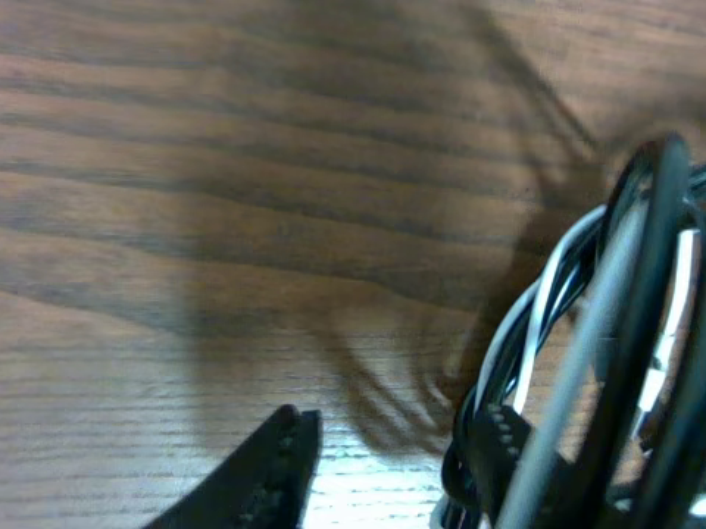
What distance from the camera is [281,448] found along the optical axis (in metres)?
0.07

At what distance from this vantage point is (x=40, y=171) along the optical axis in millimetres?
126

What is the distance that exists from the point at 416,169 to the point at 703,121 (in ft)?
0.31

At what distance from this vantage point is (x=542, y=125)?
5.37 inches

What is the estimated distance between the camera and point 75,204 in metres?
0.13

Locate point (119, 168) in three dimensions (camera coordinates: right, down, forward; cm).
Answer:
(-5.9, -2.5, 12.7)

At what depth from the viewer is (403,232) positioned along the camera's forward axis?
0.13m

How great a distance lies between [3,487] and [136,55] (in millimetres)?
113

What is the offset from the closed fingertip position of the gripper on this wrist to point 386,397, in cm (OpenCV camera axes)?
(0.1, 0.3, 3.9)

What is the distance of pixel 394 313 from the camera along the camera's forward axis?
0.13m

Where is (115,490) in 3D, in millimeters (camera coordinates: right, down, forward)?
(-61, 58, 128)

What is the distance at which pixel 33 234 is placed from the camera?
12.6cm

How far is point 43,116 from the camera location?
0.411 ft

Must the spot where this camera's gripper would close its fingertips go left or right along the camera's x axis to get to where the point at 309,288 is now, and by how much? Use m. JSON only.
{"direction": "left", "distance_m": 0.020}

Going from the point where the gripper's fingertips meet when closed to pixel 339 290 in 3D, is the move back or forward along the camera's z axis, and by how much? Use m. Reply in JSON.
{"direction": "forward", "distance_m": 0.037}

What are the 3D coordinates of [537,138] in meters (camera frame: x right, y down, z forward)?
(0.054, -0.037, 0.136)

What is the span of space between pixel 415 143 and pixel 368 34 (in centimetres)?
3.2

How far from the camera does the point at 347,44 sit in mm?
131

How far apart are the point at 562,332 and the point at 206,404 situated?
10.3 cm

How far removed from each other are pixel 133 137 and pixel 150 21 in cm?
3.0

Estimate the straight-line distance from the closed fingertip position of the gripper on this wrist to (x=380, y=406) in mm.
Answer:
39

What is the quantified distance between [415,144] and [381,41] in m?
0.03
